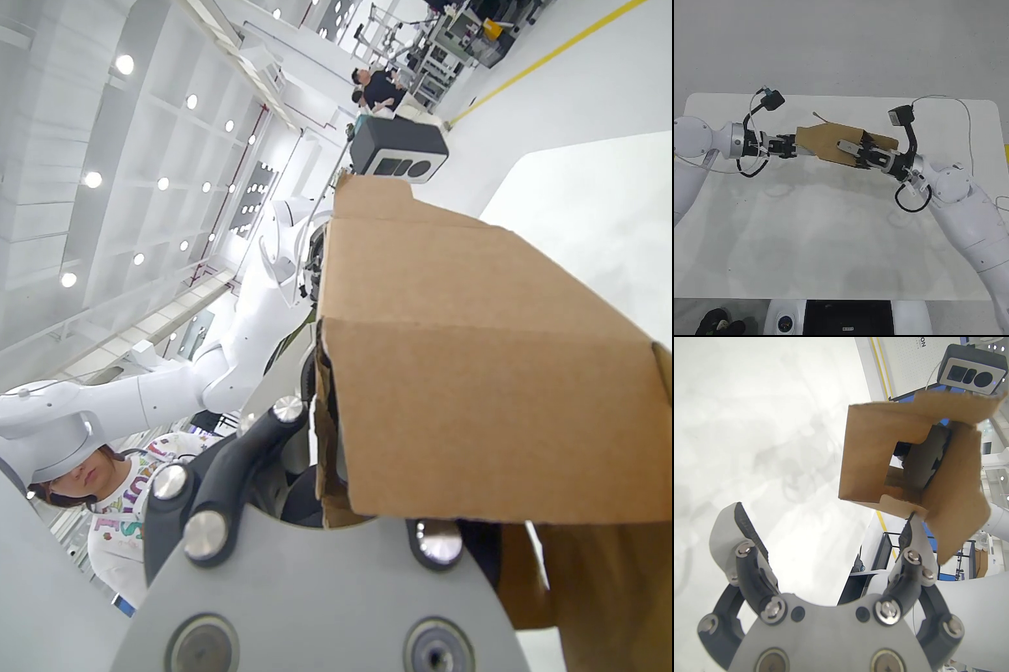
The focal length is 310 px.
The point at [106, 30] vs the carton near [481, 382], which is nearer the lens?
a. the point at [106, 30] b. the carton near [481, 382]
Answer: b
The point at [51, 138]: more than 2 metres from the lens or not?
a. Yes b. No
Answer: a
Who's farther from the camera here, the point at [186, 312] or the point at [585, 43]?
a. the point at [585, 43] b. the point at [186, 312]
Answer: b
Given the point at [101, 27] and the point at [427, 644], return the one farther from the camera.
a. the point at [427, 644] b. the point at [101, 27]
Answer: b
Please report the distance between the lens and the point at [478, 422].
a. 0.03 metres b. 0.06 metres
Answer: b
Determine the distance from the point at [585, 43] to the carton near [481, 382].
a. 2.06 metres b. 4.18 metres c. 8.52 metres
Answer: a
